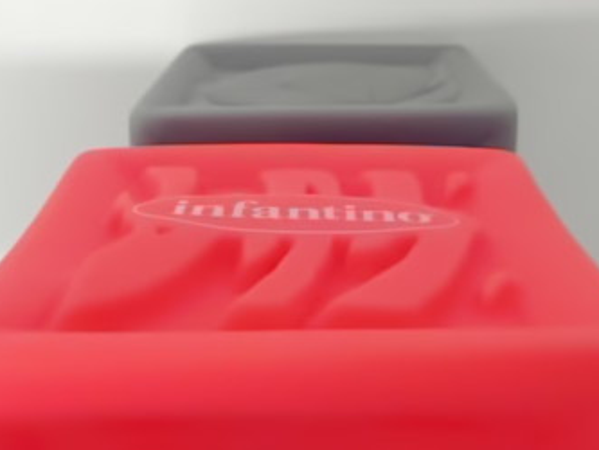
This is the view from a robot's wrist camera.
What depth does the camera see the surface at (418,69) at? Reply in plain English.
The camera is 16.3 cm from the surface at (418,69).
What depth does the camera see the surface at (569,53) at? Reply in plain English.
The camera is 16.9 cm from the surface at (569,53).
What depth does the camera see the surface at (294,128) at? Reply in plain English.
The camera is 12.5 cm from the surface at (294,128).
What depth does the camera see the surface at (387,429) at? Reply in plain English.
The camera is 6.9 cm from the surface at (387,429).
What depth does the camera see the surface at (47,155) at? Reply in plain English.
The camera is 18.0 cm from the surface at (47,155).
